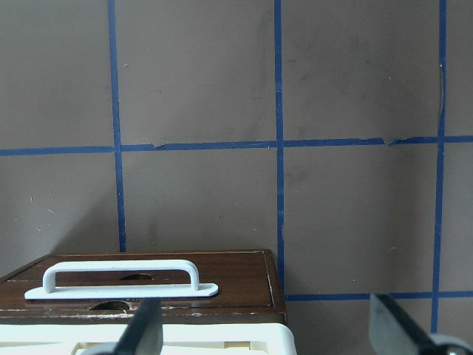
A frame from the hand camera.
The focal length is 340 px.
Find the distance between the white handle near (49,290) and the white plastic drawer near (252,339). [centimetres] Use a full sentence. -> Taking depth into account, the white handle near (49,290) and the white plastic drawer near (252,339) are 22.5 cm apart.
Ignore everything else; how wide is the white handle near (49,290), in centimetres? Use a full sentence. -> A gripper closing on the white handle near (49,290) needs an opening of about 3.8 cm.
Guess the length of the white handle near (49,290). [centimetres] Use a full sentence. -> The longest side of the white handle near (49,290) is approximately 16.4 cm.
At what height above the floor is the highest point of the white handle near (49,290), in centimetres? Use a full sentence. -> Measured up from the floor, the highest point of the white handle near (49,290) is at 17.0 cm.
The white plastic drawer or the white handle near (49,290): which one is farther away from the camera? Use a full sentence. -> Depth comparison of the white plastic drawer and the white handle near (49,290): the farther is the white handle.
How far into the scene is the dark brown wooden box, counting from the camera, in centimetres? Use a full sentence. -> The camera sees the dark brown wooden box at a depth of 39.9 cm.
